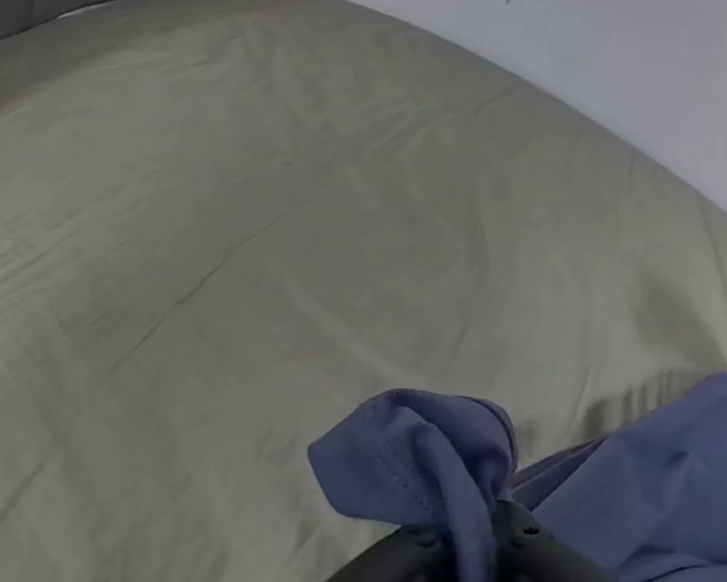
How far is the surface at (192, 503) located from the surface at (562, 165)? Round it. 62 cm
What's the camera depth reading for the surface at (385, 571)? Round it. 8 cm
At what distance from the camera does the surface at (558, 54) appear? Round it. 86 cm
